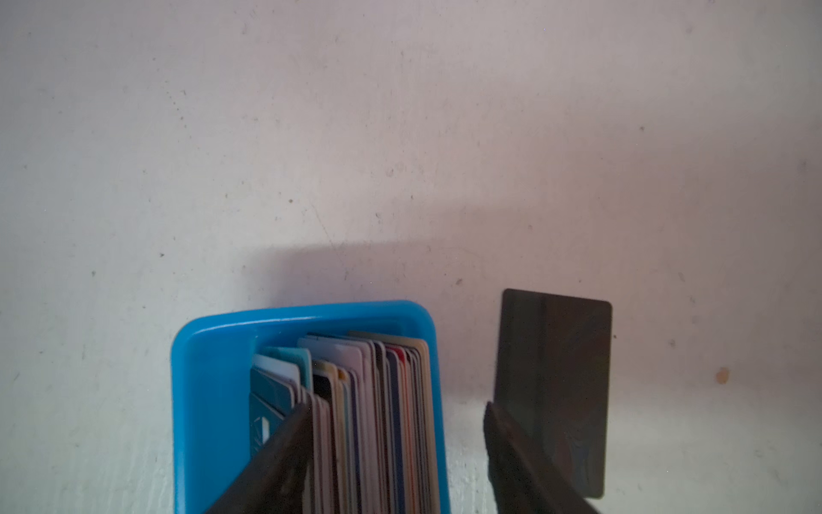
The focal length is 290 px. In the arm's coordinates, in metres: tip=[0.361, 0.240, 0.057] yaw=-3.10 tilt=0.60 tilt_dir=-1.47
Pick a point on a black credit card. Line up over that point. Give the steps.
Black credit card: at (555, 330)
Spot straight below the gripper: (395, 378)
Offset right in the picture ~ 0.079 m
Offset up in the picture ~ 0.021 m
Picture right, in the arm's axes = (cos(yaw), sin(yaw)) = (cos(-3.10), sin(-3.10)) = (-0.999, -0.042)
Picture up, in the arm's axes = (-sin(yaw), cos(yaw)) = (0.042, -0.999)
Move = offset right * picture right + offset up * picture up = 0.079 * (-0.999, -0.042) + 0.021 * (0.042, -0.999) = (-0.078, -0.024) m
Goal = tip + move = (0.361, 0.240) + (-0.078, -0.024) = (0.283, 0.216) m
Distance to move = sqrt((-0.078)**2 + (-0.024)**2) = 0.082 m
Already lined up (within 0.02 m)? 0.082 >= 0.02, so no
